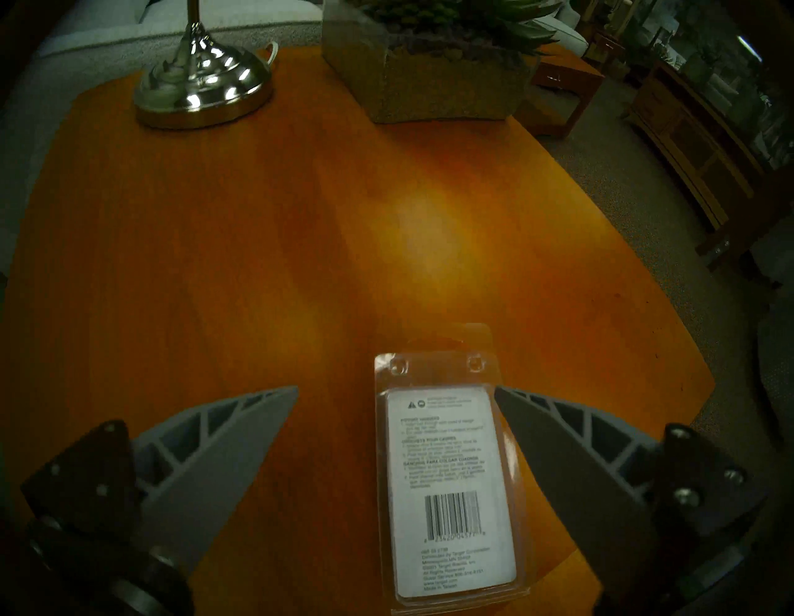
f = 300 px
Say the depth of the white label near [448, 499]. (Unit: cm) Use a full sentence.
The camera sees the white label near [448, 499] at a depth of 13.7 cm.
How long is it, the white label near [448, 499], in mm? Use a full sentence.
In real life, the white label near [448, 499] is about 98 mm long.
